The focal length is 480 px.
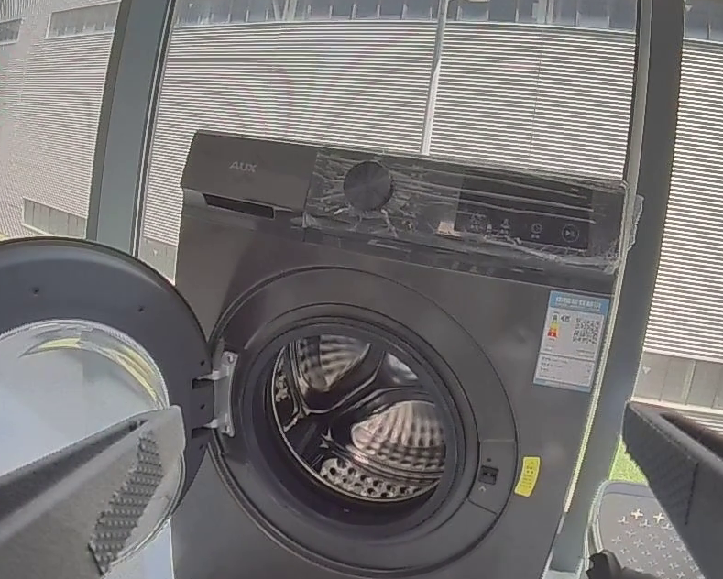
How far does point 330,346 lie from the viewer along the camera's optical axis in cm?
69.2

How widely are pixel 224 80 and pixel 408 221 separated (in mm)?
1089

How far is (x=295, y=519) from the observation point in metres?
0.723

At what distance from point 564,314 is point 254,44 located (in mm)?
1219

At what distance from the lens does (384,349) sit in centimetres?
61.8

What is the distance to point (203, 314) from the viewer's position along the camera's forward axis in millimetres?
711

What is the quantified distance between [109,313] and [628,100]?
1074mm

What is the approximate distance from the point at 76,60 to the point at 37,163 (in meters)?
0.490

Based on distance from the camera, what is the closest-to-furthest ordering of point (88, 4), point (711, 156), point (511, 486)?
1. point (511, 486)
2. point (711, 156)
3. point (88, 4)

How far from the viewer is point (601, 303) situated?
19.87 inches

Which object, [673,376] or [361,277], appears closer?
[361,277]

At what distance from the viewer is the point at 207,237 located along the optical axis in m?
0.682

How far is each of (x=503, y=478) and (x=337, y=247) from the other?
1.181ft

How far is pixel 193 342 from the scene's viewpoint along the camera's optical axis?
2.168 feet

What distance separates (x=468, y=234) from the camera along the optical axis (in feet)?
1.750

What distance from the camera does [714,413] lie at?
940mm

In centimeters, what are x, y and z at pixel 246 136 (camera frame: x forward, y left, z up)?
(64.1, 16.5, 21.0)

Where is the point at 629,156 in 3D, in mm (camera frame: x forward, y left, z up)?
(906, -577, 267)

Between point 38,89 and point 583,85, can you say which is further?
point 38,89

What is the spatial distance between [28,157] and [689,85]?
2.425 m

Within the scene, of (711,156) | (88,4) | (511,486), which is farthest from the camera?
(88,4)

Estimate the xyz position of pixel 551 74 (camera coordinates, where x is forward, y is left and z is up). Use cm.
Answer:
(97.6, -44.1, 48.5)
